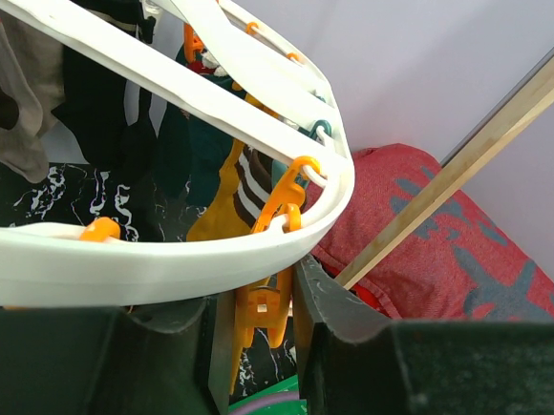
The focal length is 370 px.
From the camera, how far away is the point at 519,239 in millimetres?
810

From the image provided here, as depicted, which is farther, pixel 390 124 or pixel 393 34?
pixel 390 124

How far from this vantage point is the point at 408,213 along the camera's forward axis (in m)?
0.42

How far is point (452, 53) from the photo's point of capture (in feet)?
2.24

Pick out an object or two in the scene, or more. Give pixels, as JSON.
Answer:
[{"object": "orange clip", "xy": [262, 321]}]

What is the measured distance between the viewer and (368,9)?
22.30 inches

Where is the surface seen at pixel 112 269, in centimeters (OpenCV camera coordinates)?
(-3.9, 1.5, 8.8)

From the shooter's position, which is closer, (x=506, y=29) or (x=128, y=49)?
(x=128, y=49)

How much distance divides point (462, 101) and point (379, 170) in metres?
0.27

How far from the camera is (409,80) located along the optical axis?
2.322ft

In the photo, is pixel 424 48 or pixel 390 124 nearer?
pixel 424 48

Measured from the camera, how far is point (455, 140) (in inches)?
35.52

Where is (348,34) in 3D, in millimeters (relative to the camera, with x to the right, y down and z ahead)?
(114, -277, 593)

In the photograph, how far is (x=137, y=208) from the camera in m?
0.64

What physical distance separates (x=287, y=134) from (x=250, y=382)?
1.516 ft

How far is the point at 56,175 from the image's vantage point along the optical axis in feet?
2.04

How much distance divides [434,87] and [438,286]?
396 millimetres

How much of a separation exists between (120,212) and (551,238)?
83.2 cm
